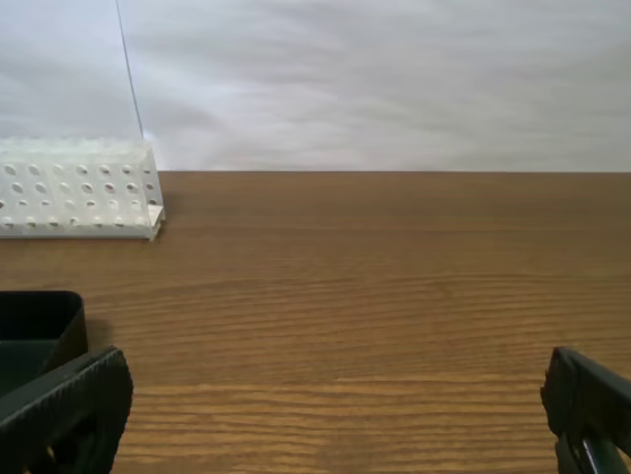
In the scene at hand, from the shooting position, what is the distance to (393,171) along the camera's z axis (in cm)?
63.8

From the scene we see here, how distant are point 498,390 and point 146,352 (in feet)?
0.868

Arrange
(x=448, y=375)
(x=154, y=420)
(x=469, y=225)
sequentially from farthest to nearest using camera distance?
(x=469, y=225)
(x=448, y=375)
(x=154, y=420)

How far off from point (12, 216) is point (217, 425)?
0.336 metres

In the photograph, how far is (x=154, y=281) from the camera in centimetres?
40.8

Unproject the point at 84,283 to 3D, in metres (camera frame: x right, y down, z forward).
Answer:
(-0.211, 0.043, 0.403)

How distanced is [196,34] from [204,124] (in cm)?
11.2

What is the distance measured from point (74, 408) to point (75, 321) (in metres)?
0.254

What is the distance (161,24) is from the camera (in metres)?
0.531

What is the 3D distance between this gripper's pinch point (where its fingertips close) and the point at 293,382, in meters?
0.225

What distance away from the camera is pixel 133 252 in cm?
44.9

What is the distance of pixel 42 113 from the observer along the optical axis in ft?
1.906

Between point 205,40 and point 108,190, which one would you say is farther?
point 205,40

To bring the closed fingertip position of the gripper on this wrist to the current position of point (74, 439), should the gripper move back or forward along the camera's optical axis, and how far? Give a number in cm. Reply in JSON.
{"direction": "back", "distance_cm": 1.7}

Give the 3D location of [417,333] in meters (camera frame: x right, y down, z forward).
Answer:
(0.085, 0.081, 0.353)

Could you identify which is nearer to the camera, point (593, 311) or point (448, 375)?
point (448, 375)

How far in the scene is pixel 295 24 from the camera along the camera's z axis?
1.756 ft

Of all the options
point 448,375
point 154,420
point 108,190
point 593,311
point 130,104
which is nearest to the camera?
point 154,420

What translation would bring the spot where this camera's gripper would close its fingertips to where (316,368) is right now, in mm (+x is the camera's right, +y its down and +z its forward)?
(-5, 68, 224)

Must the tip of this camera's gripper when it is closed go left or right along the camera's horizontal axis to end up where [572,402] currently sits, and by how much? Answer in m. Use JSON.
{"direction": "right", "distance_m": 0.043}

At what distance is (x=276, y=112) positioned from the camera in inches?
23.26

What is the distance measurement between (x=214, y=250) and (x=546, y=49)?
1.651 ft

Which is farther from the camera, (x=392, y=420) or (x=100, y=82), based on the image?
(x=100, y=82)

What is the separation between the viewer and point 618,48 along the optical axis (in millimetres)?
561

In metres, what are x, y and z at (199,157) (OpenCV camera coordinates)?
(-0.164, -0.113, 0.620)

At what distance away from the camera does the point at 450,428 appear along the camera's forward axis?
0.277 metres

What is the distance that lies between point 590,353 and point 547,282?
0.309 feet
